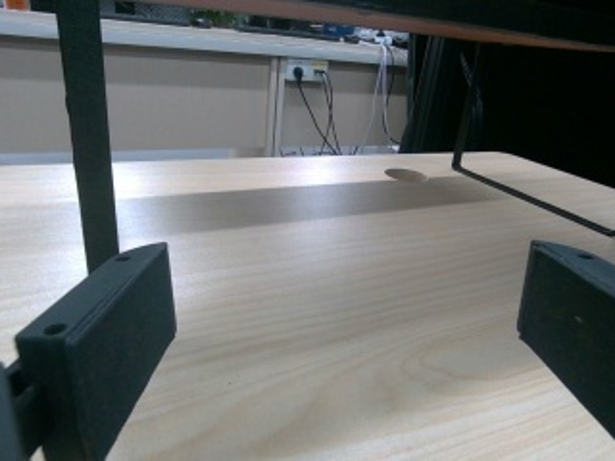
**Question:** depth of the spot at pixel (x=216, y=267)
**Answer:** I'd say 9.8 in.

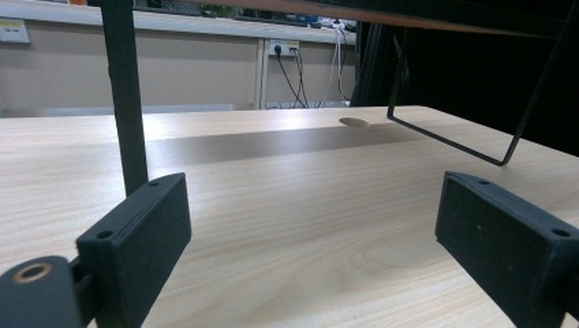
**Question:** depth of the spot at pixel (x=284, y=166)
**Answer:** I'd say 11.9 in.

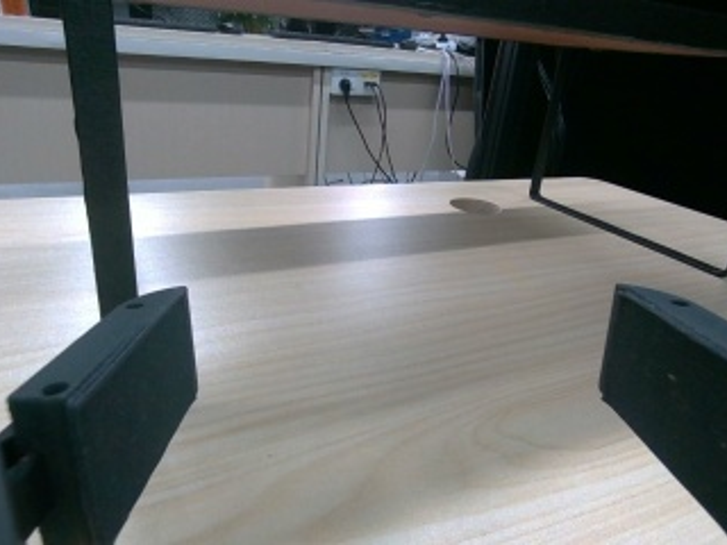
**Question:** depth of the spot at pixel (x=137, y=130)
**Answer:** I'd say 49.7 in.

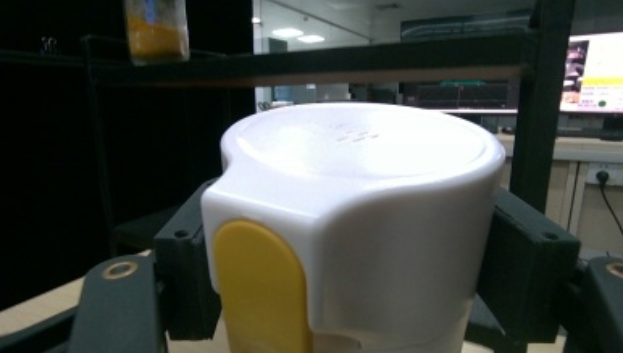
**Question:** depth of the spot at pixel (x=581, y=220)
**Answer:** I'd say 47.8 in.

